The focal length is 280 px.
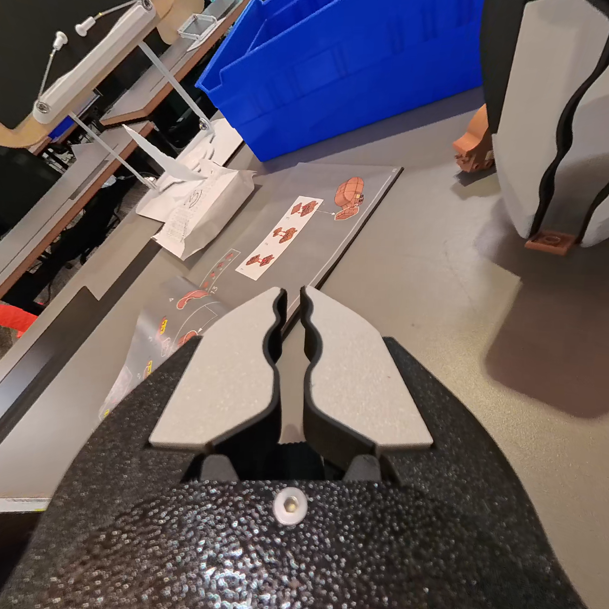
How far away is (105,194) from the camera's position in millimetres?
1457

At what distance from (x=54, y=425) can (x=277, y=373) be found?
348mm

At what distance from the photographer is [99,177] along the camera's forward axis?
129.5cm

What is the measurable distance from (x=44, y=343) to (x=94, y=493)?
47.9cm

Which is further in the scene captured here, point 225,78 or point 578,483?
point 225,78

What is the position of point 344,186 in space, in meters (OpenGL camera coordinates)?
(0.038, 0.109, -0.268)

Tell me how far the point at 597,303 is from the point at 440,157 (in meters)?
0.155

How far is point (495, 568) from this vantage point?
4.2 centimetres

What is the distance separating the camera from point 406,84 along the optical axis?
0.863 ft

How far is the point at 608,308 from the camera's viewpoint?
0.139 meters

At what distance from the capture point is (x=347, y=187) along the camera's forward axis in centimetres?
26.6

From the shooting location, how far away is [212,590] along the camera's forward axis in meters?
0.038

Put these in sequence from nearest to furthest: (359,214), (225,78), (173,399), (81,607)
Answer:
(81,607), (173,399), (359,214), (225,78)

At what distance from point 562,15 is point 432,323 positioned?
0.427 feet

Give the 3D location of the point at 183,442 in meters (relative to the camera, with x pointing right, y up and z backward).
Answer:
(-0.027, -0.031, -0.061)

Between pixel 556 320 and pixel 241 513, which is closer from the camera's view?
pixel 241 513

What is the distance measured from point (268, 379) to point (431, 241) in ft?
0.559

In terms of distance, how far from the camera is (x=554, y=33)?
0.106 m

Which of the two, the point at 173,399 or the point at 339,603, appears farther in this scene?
the point at 173,399

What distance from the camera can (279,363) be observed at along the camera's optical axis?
0.669 feet

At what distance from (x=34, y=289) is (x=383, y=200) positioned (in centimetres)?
173.1

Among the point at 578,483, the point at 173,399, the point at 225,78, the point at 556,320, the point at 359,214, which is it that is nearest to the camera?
the point at 173,399

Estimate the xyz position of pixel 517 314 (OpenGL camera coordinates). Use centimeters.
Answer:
(11.4, -0.6, -15.5)
